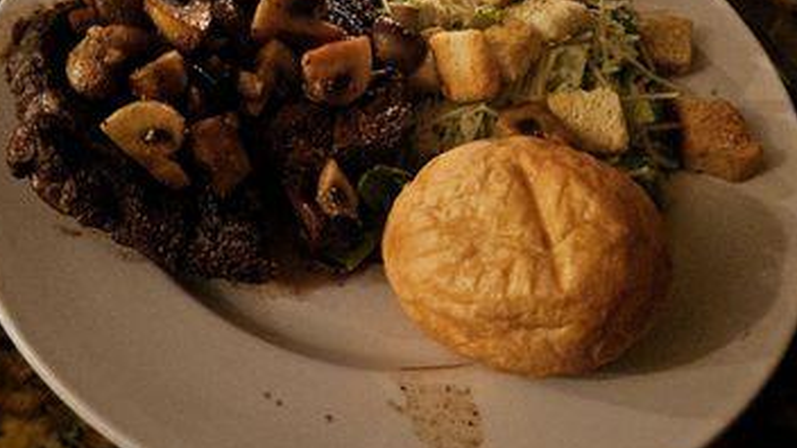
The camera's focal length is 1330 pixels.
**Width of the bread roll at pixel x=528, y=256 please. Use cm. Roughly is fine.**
8 cm

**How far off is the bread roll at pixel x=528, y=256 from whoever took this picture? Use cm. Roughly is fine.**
38 cm

